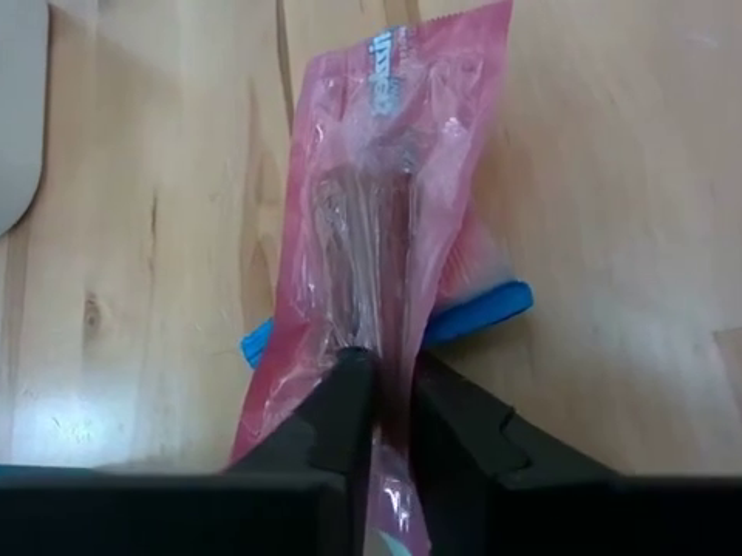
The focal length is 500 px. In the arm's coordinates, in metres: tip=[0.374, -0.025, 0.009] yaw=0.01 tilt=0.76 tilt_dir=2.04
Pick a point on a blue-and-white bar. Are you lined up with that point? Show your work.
Blue-and-white bar: pixel (476, 314)
Spot straight below the gripper: (408, 378)
Offset right in the picture ≈ 0.019 m
Offset up in the picture ≈ 0.010 m
Picture right, in the arm's axes = (cos(yaw), sin(yaw)) = (cos(0.01), sin(0.01)) = (1.000, 0.010)
Picture up, in the arm's axes = (-sin(yaw), cos(yaw)) = (-0.010, 1.000)
Move = offset right × picture right + offset up × picture up = 0.019 × (1.000, 0.010) + 0.010 × (-0.010, 1.000) = (0.019, 0.010) m
Goal = tip + move = (0.374, -0.025) + (0.019, 0.010) = (0.393, -0.015) m
Distance to move = √(0.019² + 0.010²) = 0.021 m
Lined up (within 0.02 m)? 0.021 ≥ 0.02, so no
